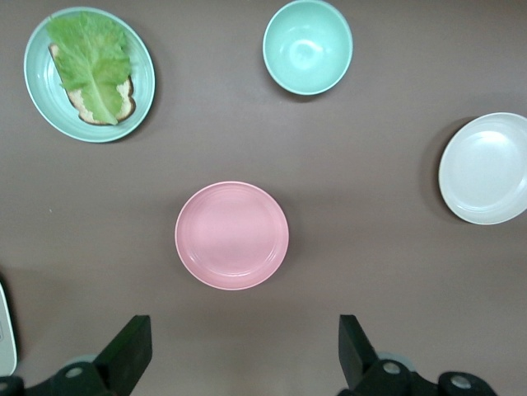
- Measure the width of the pink plate near 231,235 from the image. A rough figure will do. Spell it out.
- eight inches
- Need depth of the beige plate near 486,168 from the camera. A rough figure will do. Spell it out.
- twenty-two inches
